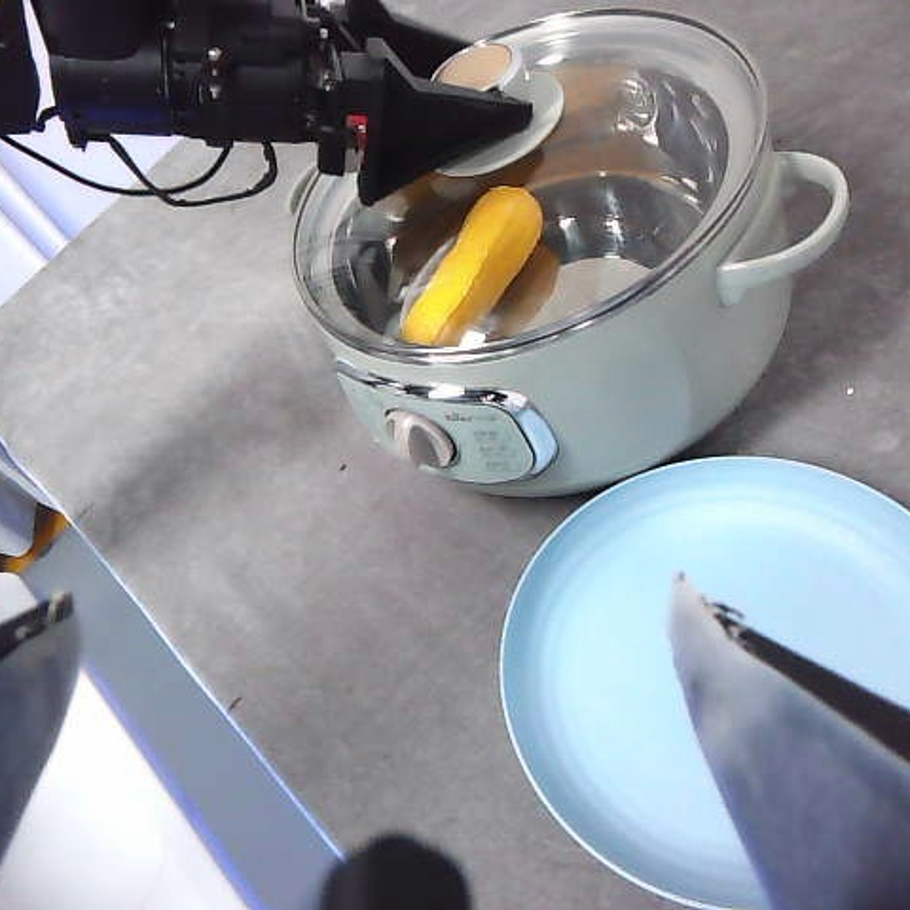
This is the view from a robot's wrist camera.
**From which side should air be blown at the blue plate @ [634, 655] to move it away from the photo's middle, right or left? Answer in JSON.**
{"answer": "left"}

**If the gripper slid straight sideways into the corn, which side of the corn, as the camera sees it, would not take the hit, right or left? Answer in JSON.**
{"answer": "right"}

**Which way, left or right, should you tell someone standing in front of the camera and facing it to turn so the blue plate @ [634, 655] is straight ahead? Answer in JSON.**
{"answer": "left"}

